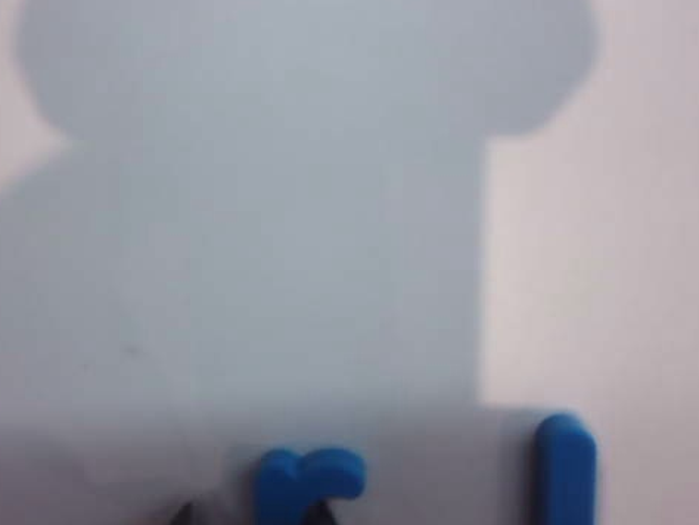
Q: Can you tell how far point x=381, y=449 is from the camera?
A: Approx. 0.104 meters.
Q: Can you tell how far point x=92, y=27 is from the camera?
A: Approx. 0.096 meters.
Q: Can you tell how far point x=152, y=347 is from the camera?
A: Approx. 0.102 meters.
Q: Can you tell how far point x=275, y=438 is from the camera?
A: Approx. 0.104 meters.
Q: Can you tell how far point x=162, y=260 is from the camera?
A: Approx. 0.101 meters.
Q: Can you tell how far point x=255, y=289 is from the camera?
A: Approx. 0.101 meters.
